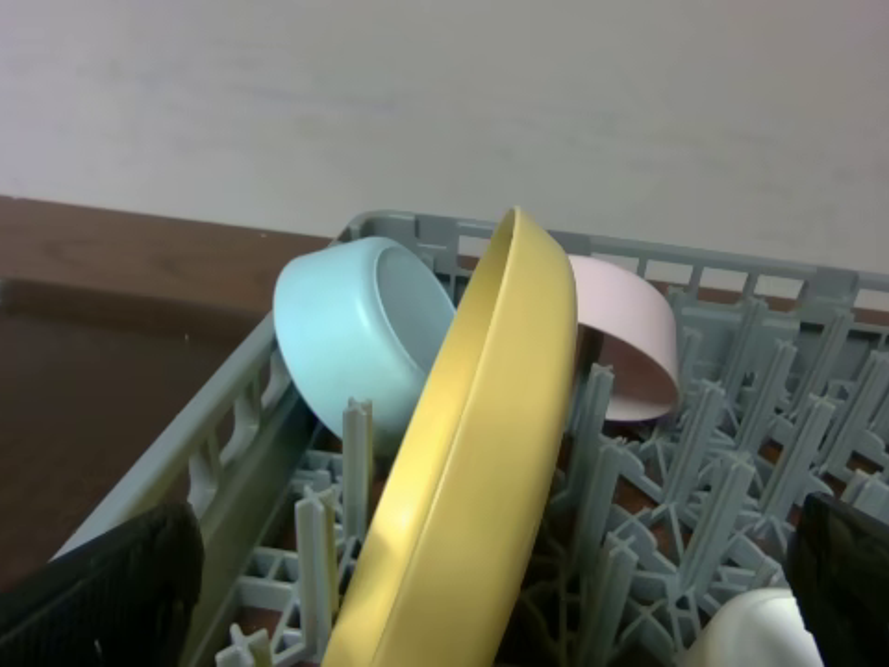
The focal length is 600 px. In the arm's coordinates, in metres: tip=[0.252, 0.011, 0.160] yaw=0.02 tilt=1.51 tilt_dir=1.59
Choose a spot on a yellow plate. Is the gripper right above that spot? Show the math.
Yellow plate: at (447, 547)
Spot straight below the gripper: (476, 627)
Offset right in the image ~ -0.006 m
Offset up in the image ~ 0.009 m
Image right, in the arm's axes = (cos(yaw), sin(yaw)) = (cos(0.02), sin(0.02)) = (1.000, 0.020)
Image up, in the arm's axes = (-sin(yaw), cos(yaw)) = (-0.020, 1.000)
Move = offset right * image right + offset up * image up = -0.006 * (1.000, 0.020) + 0.009 * (-0.020, 1.000) = (-0.006, 0.009) m
Target = tip + move = (0.252, 0.011) + (-0.006, 0.009) = (0.246, 0.020) m
Distance to move = sqrt((-0.006)**2 + 0.009**2) = 0.011 m
Lined up (within 0.02 m)? 0.011 < 0.02, so yes
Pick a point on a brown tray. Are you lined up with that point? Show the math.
Brown tray: at (52, 371)
Spot straight below the gripper: (476, 627)
Offset right in the image ~ -0.277 m
Offset up in the image ~ 0.264 m
Image right, in the arm's axes = (cos(yaw), sin(yaw)) = (cos(0.02), sin(0.02)) = (1.000, 0.020)
Image up, in the arm's axes = (-sin(yaw), cos(yaw)) = (-0.020, 1.000)
Move = offset right * image right + offset up * image up = -0.277 * (1.000, 0.020) + 0.264 * (-0.020, 1.000) = (-0.282, 0.258) m
Target = tip + move = (0.252, 0.011) + (-0.282, 0.258) = (-0.030, 0.269) m
Distance to move = sqrt((-0.282)**2 + 0.258**2) = 0.382 m
Lined up (within 0.02 m)? 0.382 >= 0.02, so no
